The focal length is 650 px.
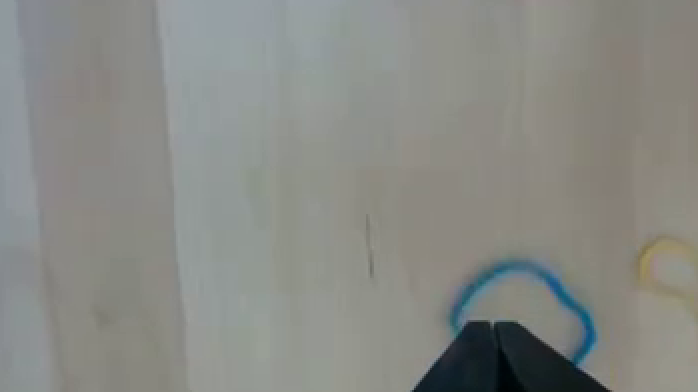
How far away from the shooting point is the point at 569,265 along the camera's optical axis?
0.262 m

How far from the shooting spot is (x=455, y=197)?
0.855 feet

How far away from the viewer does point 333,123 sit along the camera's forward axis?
0.849 feet

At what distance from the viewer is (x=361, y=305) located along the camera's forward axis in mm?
262

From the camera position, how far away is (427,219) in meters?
0.261

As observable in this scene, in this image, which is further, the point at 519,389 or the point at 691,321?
the point at 691,321

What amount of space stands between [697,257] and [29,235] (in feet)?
0.885

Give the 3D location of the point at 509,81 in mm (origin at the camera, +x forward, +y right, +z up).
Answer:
(259, 65, 46)

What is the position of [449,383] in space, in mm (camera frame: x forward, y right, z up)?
(79, 13, -23)

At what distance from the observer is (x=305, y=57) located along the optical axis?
0.258 m

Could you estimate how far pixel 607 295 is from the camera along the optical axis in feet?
0.862

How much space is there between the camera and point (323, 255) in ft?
0.856

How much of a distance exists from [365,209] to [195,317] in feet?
0.259

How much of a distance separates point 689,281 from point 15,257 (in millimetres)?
272

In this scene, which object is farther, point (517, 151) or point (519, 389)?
point (517, 151)

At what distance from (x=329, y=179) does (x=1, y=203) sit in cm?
12.1

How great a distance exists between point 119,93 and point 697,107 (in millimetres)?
231

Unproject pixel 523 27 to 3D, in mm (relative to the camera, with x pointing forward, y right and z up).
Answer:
(258, 70, 68)

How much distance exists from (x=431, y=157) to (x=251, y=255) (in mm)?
81

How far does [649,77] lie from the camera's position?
260mm

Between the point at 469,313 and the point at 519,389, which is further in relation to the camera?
the point at 469,313
